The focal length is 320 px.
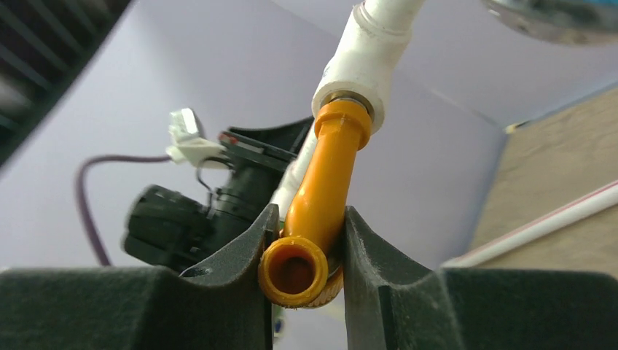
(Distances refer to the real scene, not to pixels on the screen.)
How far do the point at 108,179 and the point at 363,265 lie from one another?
687 mm

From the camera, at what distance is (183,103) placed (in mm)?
673

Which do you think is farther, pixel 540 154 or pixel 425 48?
pixel 425 48

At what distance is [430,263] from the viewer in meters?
0.674

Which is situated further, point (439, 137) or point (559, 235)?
point (439, 137)

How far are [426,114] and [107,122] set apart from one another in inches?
27.44

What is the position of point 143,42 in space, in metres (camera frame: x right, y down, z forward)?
(-0.377, -0.302, 0.687)

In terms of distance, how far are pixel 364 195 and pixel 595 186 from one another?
0.380m

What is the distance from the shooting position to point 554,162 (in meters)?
0.546

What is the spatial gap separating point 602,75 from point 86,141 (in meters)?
0.954

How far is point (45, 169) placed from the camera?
2.003 ft

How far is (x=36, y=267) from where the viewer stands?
0.572 meters

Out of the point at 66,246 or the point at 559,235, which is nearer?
the point at 559,235

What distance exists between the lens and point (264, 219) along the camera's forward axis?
0.123 m

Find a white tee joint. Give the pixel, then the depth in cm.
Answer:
(364, 58), 14.6 cm

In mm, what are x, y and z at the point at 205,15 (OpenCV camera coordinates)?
(-250, -377, 719)

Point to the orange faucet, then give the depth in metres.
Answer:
[313,197], 0.117 metres

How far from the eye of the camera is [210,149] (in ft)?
1.083

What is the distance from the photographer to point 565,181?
0.504 metres
